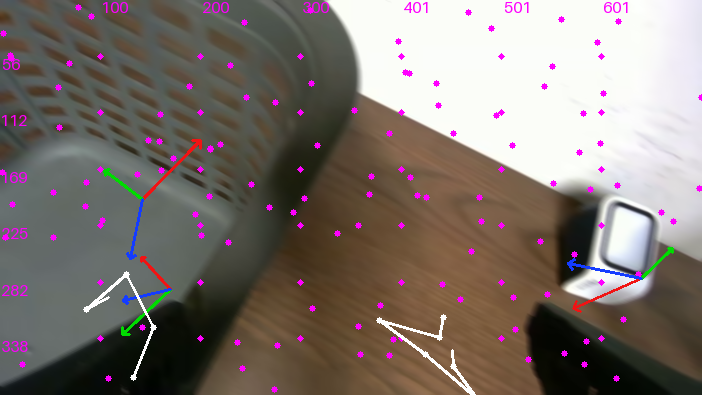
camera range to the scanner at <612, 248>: 435 mm.
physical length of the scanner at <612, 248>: 142 mm.
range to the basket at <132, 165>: 374 mm.
